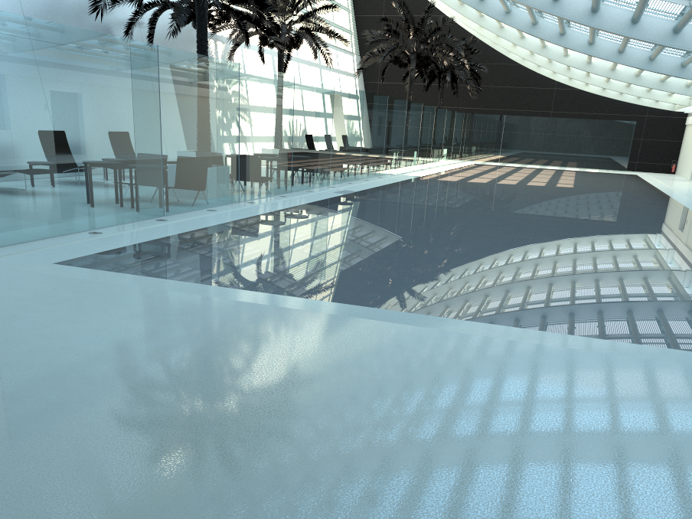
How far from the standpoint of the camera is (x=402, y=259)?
30.6 feet

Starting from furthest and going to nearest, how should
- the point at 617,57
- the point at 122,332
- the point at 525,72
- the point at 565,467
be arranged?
1. the point at 525,72
2. the point at 617,57
3. the point at 122,332
4. the point at 565,467

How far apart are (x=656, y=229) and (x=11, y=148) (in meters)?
12.0

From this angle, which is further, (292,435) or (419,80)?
(419,80)

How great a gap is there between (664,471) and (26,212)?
315 inches

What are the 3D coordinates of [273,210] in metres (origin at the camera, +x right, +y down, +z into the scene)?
(-1.46, -0.96, 13.81)

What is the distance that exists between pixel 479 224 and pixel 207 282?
743 centimetres

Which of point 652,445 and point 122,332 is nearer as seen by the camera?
point 652,445

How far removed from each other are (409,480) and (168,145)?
962 centimetres

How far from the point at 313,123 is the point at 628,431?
15000 mm

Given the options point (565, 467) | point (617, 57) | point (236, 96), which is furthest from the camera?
point (617, 57)

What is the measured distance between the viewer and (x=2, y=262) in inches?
298

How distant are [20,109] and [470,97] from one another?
121 feet

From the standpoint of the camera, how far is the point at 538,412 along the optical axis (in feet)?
13.5

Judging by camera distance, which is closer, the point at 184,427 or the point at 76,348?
the point at 184,427

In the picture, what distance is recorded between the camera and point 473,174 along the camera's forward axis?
2944 cm

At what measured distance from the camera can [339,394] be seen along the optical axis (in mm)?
4218

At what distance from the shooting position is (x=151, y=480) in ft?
9.88

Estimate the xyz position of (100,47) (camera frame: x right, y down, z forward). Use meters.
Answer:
(-3.43, -2.91, 9.94)

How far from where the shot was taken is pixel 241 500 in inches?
114

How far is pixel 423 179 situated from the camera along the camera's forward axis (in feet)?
82.1

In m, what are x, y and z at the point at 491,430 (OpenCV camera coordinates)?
(0.85, 0.99, 3.81)

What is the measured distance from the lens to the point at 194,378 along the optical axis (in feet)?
14.3
